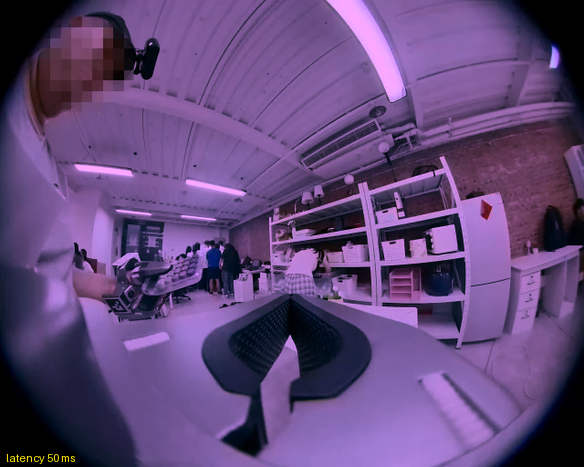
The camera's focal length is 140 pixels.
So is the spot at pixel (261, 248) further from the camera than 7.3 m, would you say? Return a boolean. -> false
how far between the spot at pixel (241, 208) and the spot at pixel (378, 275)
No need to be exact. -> 4.8 m
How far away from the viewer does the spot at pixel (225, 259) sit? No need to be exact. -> 3.7 m
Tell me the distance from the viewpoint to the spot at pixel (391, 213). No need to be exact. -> 1.3 m
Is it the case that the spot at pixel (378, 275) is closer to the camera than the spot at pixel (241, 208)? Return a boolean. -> true
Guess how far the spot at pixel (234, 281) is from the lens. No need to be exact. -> 3.4 m
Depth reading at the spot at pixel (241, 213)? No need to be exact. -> 5.6 m
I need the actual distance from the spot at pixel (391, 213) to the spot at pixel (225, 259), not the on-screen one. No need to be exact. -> 4.0 m
